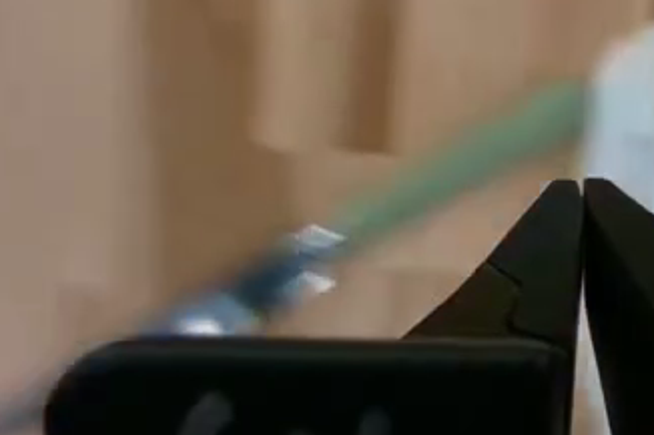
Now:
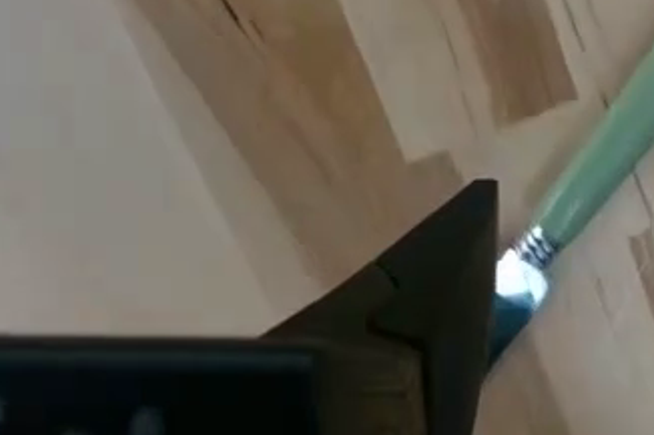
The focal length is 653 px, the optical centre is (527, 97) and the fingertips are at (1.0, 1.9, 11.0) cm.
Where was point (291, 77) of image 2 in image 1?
[215, 53]
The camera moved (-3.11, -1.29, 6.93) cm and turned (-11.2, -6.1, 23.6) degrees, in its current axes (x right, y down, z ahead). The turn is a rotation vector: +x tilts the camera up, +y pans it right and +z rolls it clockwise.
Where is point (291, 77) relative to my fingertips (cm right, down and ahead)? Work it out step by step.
In image 1: (215, 53)
Lens distortion: small
Without the rotation = (215, 53) rotated by (11.2, 6.1, -23.6) degrees = (274, 43)
Parallax in y = 43 - 77 = -34 px
Pixels from centre = 43 - 97 = -54 px
Depth = (focal length × move down - pixels from centre × move ahead) / parallax = (653 × (-1.29) - (-54) × 6.93) / (-34) = (-842.37 - (-374.22)) / (-34) = -468.15 / (-34) = 13.8 cm
Right of the camera = (x - centre x) × depth / focal length = (291 - 527) × 13.8 / 653 = -5.0 cm
Down from the camera = (y - centre y) × depth / focal length = (77 - 97) × 13.8 / 653 = -0.4 cm
From the fingertips = (right, down, depth) - fingertips = (-5.0, -0.4, 13.8) - (1.0, 1.9, 11.0) = (-6.0, -2.3, 2.8) cm
Between the fingers? no
